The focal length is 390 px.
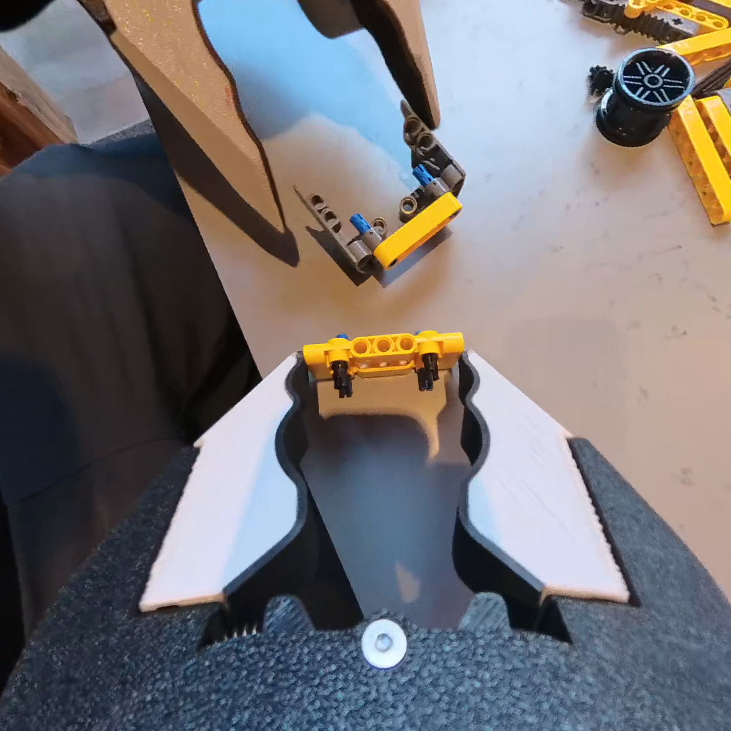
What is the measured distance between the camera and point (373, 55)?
0.691 feet

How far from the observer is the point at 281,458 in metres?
0.09

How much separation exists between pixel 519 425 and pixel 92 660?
0.299ft

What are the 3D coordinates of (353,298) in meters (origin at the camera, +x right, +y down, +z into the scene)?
(-0.004, -0.028, 0.172)

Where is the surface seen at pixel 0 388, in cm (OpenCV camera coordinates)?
(-22.7, 1.7, 25.7)

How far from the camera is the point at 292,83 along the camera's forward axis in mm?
211

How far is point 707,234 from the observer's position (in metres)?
0.16

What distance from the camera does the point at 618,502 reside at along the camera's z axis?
73mm

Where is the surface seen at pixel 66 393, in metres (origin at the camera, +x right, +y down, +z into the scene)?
(-0.190, 0.021, 0.259)

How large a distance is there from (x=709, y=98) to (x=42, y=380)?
39.0cm

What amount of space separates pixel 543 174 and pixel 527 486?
159 mm

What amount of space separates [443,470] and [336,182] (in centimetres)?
14.0

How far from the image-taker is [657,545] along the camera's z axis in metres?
0.06

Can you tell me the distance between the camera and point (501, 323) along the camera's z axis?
16.1cm

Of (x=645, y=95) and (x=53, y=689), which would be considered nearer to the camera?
(x=53, y=689)

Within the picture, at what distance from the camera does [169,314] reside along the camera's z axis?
312 millimetres

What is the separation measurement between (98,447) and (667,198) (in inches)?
13.27

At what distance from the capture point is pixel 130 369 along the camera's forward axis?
0.917 feet

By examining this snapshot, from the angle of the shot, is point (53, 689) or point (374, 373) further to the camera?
point (374, 373)

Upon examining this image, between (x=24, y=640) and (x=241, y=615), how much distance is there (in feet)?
0.80
